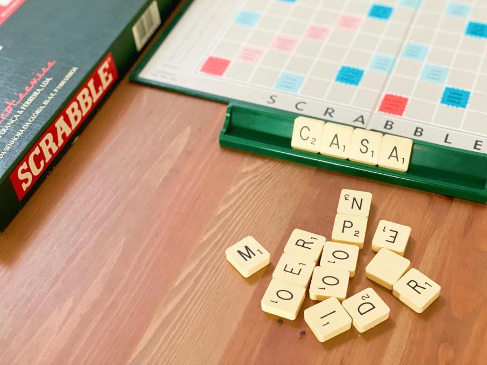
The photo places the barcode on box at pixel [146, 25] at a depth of 625 millimetres.
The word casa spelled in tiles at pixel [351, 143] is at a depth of 540 millimetres.
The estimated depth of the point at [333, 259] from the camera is 495 millimetres.
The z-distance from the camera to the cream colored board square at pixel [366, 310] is 475 millimetres.
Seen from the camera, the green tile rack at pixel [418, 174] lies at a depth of 533 millimetres.
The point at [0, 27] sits 598 millimetres from the camera.
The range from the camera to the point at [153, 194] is 536 millimetres.
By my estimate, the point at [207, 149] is 560 millimetres from the camera.
